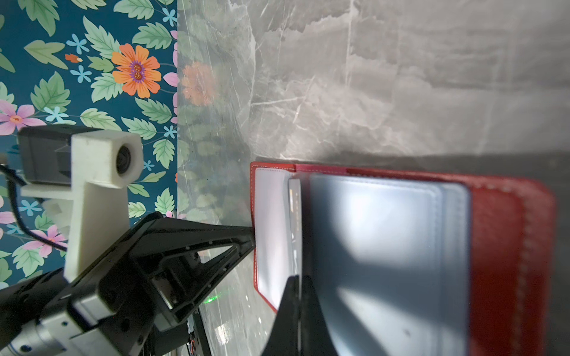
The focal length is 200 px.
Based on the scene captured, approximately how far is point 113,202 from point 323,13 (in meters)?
0.175

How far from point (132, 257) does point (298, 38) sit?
16.6 cm

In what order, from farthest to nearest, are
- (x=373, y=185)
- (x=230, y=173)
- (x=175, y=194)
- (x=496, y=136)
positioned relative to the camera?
1. (x=175, y=194)
2. (x=230, y=173)
3. (x=373, y=185)
4. (x=496, y=136)

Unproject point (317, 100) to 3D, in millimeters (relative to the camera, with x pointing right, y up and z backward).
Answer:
(10, 36, -107)

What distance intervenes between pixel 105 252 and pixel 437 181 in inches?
7.79

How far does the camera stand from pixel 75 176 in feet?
0.377

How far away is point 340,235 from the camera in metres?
0.095

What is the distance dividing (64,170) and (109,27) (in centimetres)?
48.7

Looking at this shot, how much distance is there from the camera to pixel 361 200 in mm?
86

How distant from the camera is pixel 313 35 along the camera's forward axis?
0.354 feet

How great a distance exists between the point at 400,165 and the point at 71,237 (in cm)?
18.3

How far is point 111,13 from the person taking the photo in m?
0.412

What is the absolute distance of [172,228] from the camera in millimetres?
153

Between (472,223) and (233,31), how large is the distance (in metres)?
0.225

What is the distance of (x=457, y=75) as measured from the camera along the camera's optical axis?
0.061m

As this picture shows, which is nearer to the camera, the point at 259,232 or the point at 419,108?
the point at 419,108

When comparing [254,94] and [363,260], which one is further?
[254,94]

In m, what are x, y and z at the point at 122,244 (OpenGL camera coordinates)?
(-0.125, -0.048, -0.141)

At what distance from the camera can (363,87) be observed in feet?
0.281

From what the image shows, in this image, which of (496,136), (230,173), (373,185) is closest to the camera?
(496,136)

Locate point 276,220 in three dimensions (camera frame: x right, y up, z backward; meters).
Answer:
(-0.015, -0.032, -0.138)

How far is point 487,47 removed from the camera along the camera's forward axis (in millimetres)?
55

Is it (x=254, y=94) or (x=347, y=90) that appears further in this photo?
(x=254, y=94)
